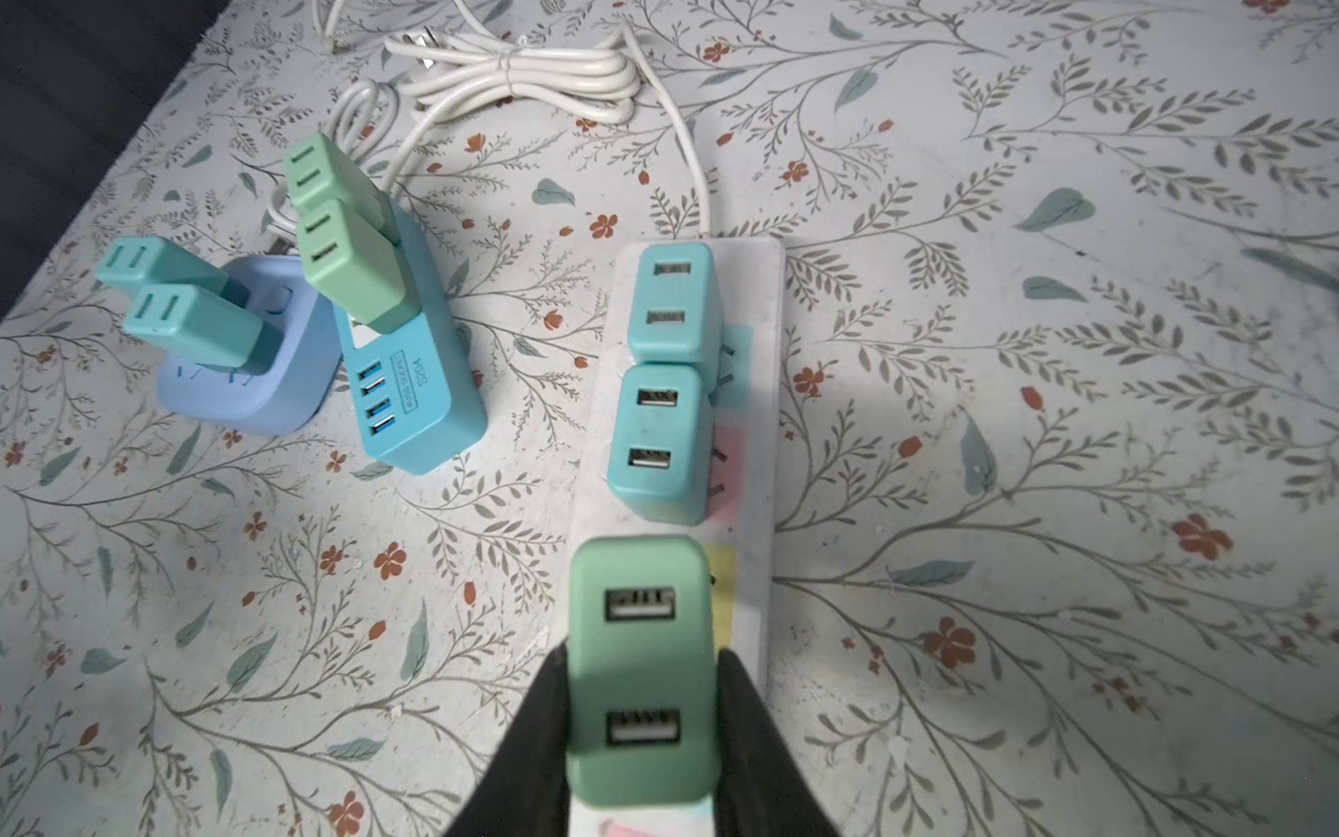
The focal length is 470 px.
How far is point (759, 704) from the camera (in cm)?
7.9
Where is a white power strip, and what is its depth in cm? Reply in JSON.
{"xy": [732, 533], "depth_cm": 17.0}
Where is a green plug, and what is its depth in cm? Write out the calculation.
Pixel: (644, 757)
Edge pixels: (568, 673), (715, 668)
Size in pixels = sqrt((715 - 568)**2 + (673 - 668)**2) = 147 px
True size ~ 2.5 cm
Distance from the camera = focal length * true size / size in pixels = 470 * 2.5 / 147 = 8.0 cm
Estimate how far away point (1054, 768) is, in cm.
15.1
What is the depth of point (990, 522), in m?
0.18
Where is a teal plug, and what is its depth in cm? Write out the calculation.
Pixel: (178, 318)
Edge pixels: (190, 360), (218, 296)
Size in pixels = sqrt((218 - 190)**2 + (360 - 296)**2) = 70 px
True size ~ 3.3 cm
Distance from the camera = focal length * true size / size in pixels = 470 * 3.3 / 70 = 22.2 cm
